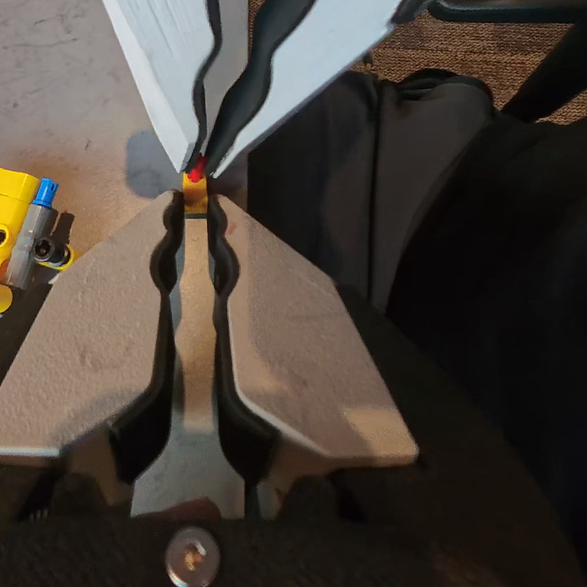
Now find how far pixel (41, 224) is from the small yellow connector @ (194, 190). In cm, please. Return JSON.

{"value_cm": 4.9}

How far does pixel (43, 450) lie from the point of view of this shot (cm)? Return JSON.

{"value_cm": 6.1}

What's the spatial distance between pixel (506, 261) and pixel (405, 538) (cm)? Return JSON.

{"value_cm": 15.5}

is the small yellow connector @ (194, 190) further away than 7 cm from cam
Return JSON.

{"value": true}

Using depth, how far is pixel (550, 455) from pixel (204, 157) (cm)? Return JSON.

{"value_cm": 14.0}

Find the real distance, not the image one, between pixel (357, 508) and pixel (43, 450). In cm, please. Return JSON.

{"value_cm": 4.3}

